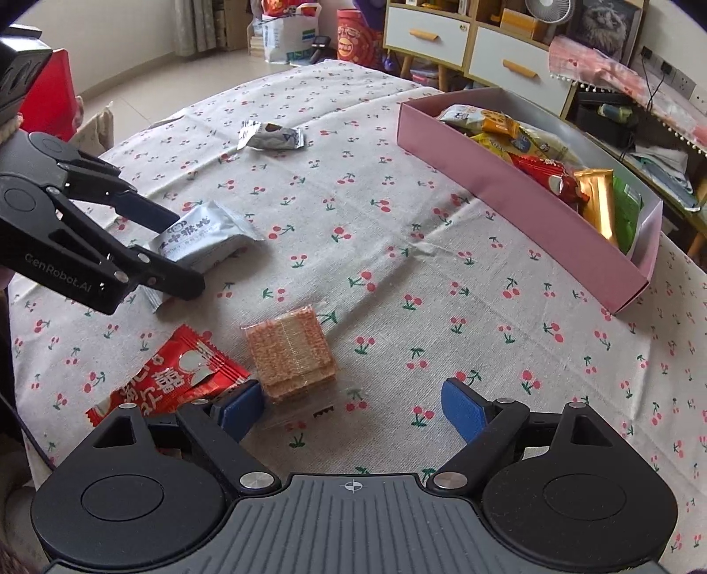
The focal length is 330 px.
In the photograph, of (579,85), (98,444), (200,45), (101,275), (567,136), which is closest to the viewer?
(98,444)

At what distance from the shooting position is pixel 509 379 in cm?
16.5

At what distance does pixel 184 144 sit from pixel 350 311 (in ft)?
0.893

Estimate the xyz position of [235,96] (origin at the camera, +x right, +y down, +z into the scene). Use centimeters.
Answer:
(-16.3, -28.3, 36.3)

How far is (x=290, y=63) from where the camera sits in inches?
54.93

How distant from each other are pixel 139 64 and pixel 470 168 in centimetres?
265.8

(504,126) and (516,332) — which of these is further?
(504,126)

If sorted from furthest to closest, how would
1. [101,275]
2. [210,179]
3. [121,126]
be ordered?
1. [121,126]
2. [210,179]
3. [101,275]

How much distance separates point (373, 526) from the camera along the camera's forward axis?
4.5 centimetres

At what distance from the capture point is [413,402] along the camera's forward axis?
0.511ft

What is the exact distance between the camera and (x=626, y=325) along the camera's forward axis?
0.190 metres

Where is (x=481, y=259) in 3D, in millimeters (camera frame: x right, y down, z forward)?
(86, -31, 212)

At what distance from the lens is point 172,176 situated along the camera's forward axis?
0.253 m

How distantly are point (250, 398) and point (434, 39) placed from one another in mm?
1283

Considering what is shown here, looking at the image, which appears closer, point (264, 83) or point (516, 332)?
point (516, 332)

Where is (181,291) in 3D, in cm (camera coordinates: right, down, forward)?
(-9.2, -0.7, 15.9)

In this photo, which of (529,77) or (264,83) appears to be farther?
(529,77)

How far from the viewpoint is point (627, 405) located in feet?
0.503

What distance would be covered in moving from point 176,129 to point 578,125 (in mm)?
1048

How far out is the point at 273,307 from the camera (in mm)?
176

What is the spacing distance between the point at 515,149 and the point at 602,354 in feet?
0.570

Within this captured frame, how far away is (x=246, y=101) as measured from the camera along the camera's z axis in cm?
34.8

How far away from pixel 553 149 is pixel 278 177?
259mm
